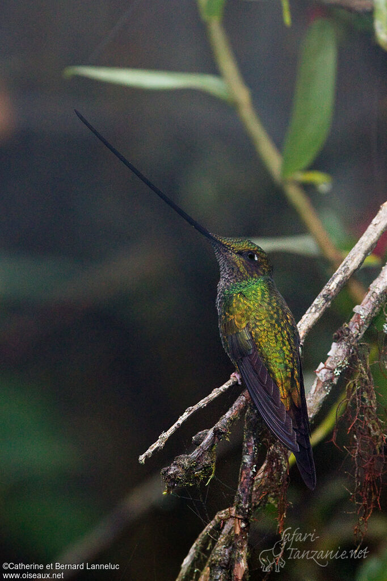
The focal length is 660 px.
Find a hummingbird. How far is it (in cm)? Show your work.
Location: (255, 333)
Edges: (75, 109), (313, 487)
Size in the image = √((313 − 75)² + (487 − 109)²) = 447 px
Actual size ≈ 21.8 cm
Distance = focal length × actual size / size in the image = 660 × 21.8 / 447 = 32.2 cm
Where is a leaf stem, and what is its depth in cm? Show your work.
Location: (270, 149)
Edges: (205, 23), (356, 302)
Size in the image = √((356 − 205)² + (302 − 23)²) = 317 px
Actual size ≈ 17.0 cm
Distance = focal length × actual size / size in the image = 660 × 17.0 / 317 = 35.4 cm
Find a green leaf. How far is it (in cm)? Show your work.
Location: (154, 79)
Edges: (64, 70), (226, 87)
Size in the image = √((226 − 64)² + (87 − 70)²) = 163 px
Actual size ≈ 8.1 cm
Distance = focal length × actual size / size in the image = 660 × 8.1 / 163 = 32.8 cm
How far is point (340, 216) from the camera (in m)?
0.365
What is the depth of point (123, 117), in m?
0.331
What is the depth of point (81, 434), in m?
0.323
